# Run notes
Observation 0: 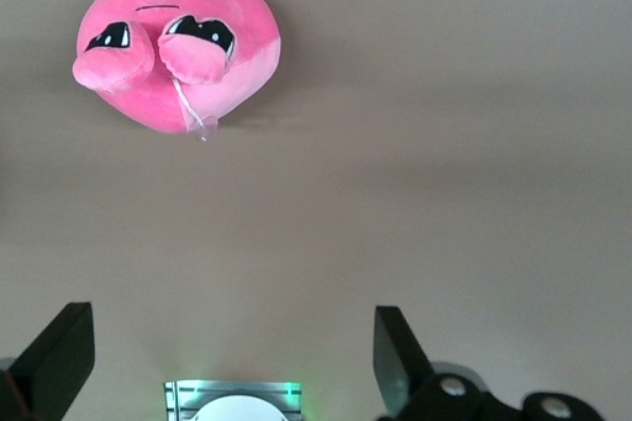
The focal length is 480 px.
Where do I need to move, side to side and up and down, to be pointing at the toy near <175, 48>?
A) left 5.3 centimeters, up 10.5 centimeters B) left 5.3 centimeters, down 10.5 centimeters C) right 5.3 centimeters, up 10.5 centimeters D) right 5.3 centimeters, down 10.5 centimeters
A
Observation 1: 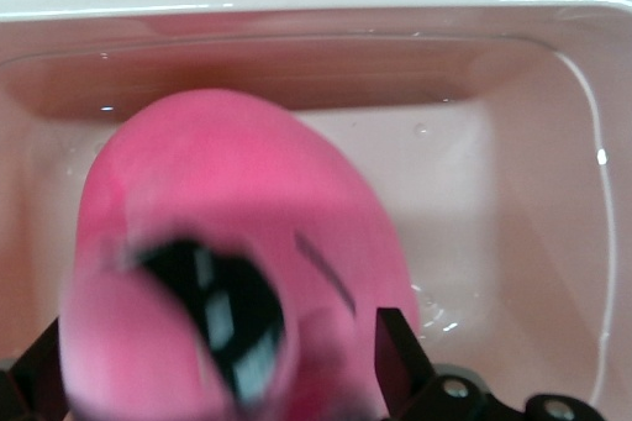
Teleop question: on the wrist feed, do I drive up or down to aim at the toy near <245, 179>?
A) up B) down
A
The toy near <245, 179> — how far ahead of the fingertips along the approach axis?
2.5 centimeters
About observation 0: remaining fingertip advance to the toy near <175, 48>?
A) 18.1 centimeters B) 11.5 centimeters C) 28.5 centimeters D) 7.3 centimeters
A
